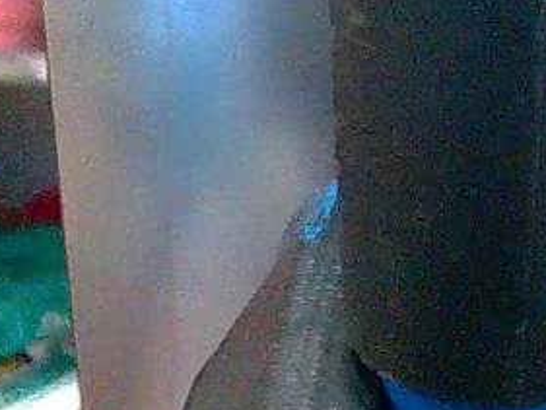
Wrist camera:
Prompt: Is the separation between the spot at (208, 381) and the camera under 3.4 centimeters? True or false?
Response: False.

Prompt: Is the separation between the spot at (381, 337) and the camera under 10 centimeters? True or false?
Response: True.

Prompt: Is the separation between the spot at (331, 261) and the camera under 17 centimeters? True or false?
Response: True.

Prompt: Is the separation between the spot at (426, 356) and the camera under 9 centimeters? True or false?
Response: True.

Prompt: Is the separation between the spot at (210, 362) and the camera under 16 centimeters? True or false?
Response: True.

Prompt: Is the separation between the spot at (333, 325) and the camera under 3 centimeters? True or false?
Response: False.

